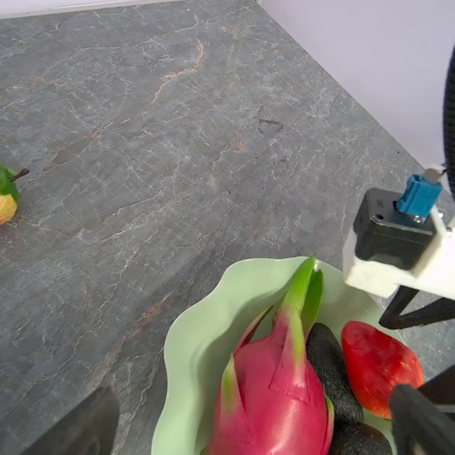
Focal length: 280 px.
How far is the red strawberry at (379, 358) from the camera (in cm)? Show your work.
Physical size ≈ 5.2 cm
Edge pixels: (352, 388), (397, 340)
Apparent size = √((397 - 352)² + (388 - 340)²) = 66 px
Depth = focal length × physical size / apparent size = 280 × 5.2 / 66 = 22.1 cm
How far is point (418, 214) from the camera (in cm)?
14.5
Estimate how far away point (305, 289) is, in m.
0.257
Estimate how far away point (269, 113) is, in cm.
45.4
